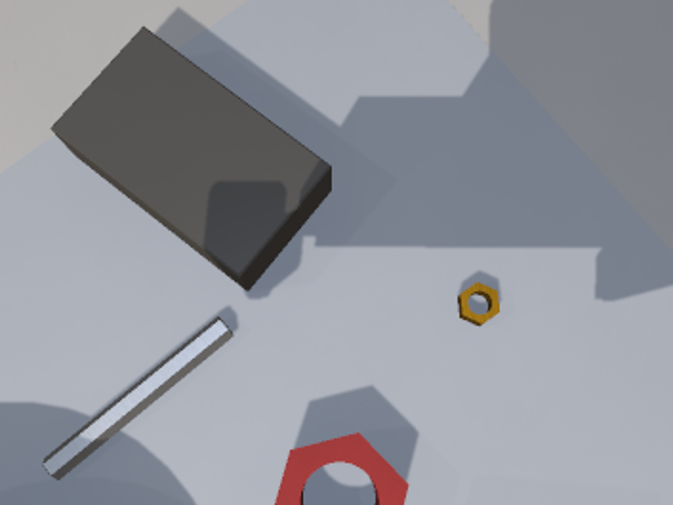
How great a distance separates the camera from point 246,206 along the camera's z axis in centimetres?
24.6

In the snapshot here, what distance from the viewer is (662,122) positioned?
0.282 metres

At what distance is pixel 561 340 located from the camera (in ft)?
0.859

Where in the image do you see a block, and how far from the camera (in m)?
(195, 157), 0.250 m

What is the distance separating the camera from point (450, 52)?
0.946 feet
